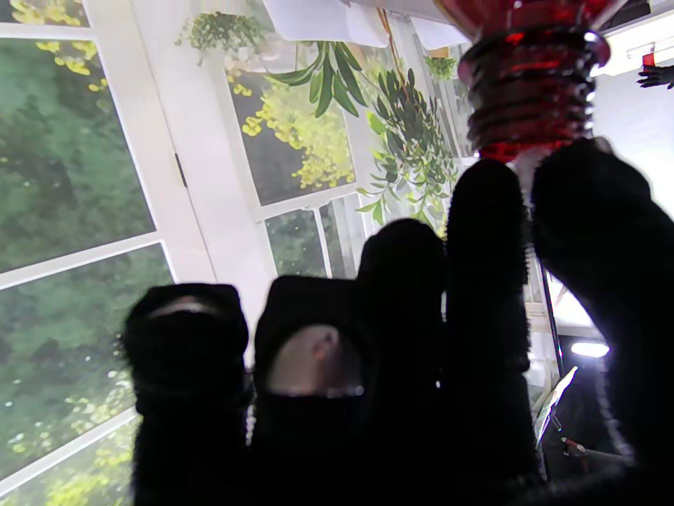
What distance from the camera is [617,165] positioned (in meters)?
0.065

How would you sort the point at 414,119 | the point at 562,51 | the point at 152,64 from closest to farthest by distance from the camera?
1. the point at 562,51
2. the point at 152,64
3. the point at 414,119

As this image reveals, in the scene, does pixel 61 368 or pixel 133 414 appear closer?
pixel 61 368

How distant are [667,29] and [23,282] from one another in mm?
2279

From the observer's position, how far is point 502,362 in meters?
0.092

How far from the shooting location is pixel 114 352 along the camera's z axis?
15.89 inches

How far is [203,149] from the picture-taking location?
0.467m

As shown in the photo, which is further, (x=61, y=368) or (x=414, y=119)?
(x=414, y=119)

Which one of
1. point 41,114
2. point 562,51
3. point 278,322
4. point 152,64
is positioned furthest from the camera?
point 152,64

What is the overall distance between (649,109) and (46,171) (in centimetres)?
338.9

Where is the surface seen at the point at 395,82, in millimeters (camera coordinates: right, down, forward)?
(117, -338, 754)

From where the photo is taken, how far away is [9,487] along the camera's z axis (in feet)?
1.142

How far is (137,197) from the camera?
1.369 ft

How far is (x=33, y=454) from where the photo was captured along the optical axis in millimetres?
359

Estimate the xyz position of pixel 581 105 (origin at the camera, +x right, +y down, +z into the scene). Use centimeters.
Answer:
(6.5, -3.9, 9.7)

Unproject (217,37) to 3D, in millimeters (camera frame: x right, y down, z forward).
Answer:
(-146, -263, 471)

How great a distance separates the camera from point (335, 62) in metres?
0.621

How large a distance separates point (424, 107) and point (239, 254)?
0.589 metres

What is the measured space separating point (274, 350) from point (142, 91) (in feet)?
1.460

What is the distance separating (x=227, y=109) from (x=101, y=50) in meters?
0.139

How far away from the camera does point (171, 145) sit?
0.440m

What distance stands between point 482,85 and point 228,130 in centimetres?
43.6

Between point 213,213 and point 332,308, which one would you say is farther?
point 213,213
